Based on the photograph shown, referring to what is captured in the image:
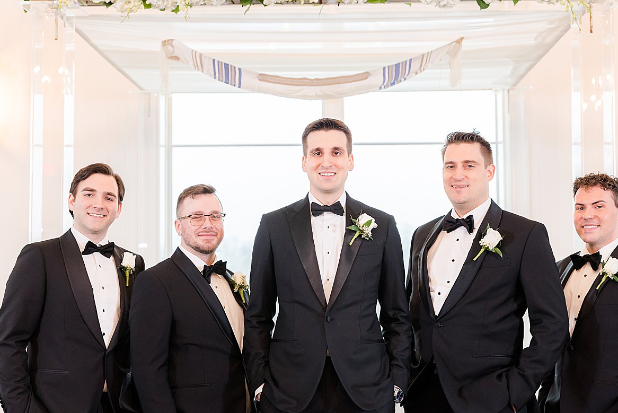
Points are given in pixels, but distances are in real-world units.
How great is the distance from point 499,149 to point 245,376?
3007 mm

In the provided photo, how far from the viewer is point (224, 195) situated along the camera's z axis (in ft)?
16.0

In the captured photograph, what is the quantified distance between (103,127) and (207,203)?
2.59 meters

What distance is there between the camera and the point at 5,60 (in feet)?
16.7

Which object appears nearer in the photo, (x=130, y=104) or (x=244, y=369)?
(x=244, y=369)

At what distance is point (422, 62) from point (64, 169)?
2201 millimetres

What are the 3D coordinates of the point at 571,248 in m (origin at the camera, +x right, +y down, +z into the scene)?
(2.01, 0.33, 4.80)

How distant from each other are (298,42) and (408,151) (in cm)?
137

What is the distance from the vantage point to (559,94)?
194 inches

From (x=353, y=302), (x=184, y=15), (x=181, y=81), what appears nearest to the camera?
(x=353, y=302)

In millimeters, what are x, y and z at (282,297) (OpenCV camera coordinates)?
(-113, 381, 2624)

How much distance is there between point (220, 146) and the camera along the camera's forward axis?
4.92 meters

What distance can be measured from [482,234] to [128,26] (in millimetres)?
2341

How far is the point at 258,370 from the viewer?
2.56 metres

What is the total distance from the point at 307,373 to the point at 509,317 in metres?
0.88

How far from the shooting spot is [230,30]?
3692 millimetres

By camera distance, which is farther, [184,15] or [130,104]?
[130,104]

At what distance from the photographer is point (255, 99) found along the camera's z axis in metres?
4.88

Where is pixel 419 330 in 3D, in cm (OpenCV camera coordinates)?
(49, 55, 274)

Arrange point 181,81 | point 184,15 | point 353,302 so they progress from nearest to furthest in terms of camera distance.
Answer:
point 353,302 < point 184,15 < point 181,81

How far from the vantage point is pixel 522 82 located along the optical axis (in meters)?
4.85

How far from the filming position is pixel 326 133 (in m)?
2.67
